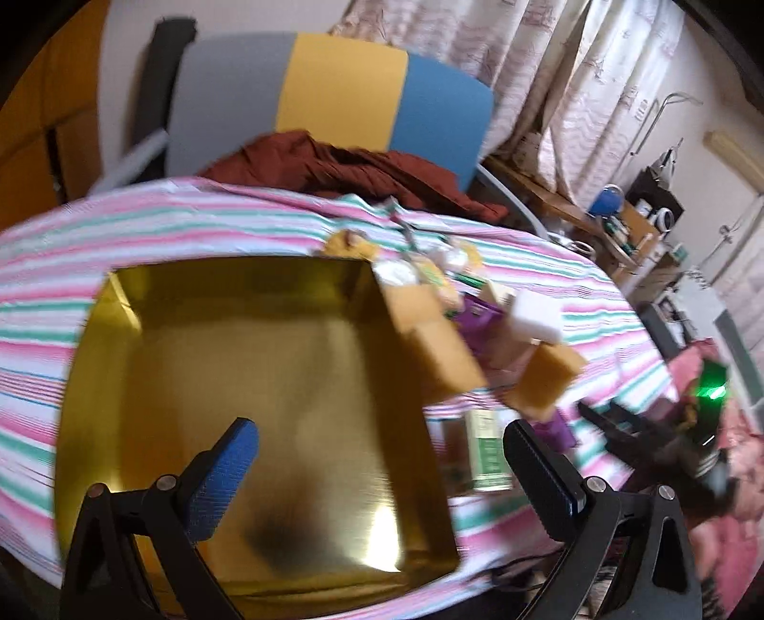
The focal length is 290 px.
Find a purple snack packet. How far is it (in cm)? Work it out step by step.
Location: (476, 321)
Edge pixels: (456, 314), (491, 334)
Apparent size = √((491 - 456)² + (334 - 314)²) = 40 px
Actual size ≈ 4.3 cm
Depth = focal length × actual size / apparent size = 290 × 4.3 / 40 = 31.2 cm
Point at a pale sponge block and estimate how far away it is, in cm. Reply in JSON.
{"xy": [555, 366], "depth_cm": 24.0}
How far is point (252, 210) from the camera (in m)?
0.375
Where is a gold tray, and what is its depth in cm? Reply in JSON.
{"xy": [335, 521], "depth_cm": 17.9}
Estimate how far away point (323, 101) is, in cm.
68.7
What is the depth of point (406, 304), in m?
0.283
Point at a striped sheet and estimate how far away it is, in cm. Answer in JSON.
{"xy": [624, 362], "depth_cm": 44.1}
